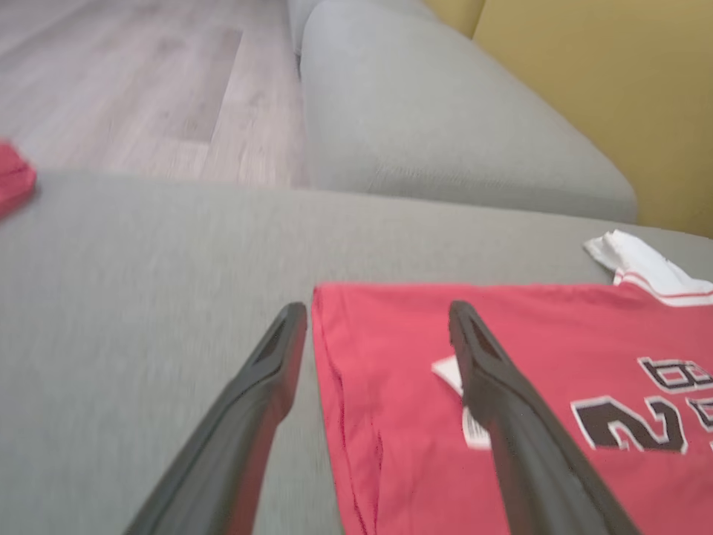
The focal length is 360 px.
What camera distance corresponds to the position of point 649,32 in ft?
2.243

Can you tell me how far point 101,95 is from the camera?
1135 millimetres

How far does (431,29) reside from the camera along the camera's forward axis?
109.7 centimetres

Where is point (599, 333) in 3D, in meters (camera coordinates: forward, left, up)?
(0.263, -0.186, -0.050)

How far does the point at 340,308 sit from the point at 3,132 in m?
1.145

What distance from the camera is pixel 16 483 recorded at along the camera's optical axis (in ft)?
0.476

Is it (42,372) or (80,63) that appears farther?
(80,63)

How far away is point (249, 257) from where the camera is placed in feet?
0.860

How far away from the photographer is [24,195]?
0.883ft

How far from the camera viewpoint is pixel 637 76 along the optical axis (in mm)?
700

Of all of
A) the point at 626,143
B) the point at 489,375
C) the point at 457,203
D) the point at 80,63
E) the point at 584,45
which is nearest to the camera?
the point at 489,375

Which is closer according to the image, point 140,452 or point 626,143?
point 140,452

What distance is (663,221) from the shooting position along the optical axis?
639mm

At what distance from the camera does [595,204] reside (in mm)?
589

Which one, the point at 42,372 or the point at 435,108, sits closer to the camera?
the point at 42,372

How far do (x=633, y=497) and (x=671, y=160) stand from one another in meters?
0.695

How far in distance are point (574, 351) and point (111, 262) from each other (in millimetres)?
318

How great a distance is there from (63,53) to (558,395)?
1776mm

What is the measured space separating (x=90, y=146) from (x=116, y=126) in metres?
0.121

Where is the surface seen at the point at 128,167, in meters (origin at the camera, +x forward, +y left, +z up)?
(0.907, 0.551, 0.242)

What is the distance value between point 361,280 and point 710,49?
782mm

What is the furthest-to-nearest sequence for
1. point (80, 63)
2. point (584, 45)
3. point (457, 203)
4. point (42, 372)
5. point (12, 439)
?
point (80, 63), point (584, 45), point (457, 203), point (42, 372), point (12, 439)

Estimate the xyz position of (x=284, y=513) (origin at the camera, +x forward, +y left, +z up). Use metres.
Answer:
(0.154, 0.032, -0.107)
